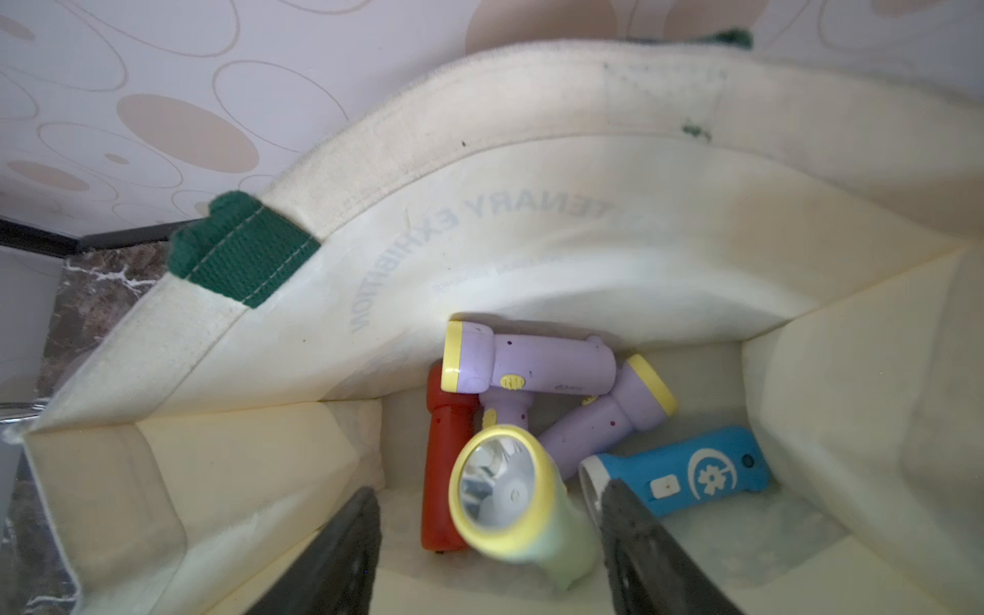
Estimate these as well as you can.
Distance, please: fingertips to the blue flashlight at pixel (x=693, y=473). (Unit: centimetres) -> The blue flashlight at pixel (x=693, y=473) is 18.7 centimetres away.
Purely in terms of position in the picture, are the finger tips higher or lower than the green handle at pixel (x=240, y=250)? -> The finger tips are lower in the picture.
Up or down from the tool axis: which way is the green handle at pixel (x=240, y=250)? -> To aim directly at the green handle at pixel (x=240, y=250), the end effector must shift, in its own frame, up.
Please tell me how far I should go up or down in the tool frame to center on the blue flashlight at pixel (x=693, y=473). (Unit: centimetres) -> The TCP, moving up or down in the gripper's own frame to center on the blue flashlight at pixel (x=693, y=473), needs to go 10.1 centimetres down.
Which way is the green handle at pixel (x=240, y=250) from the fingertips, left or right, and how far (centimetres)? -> Roughly 9.2 centimetres left.
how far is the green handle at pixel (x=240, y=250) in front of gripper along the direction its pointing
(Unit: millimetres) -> About 57 millimetres along the axis.
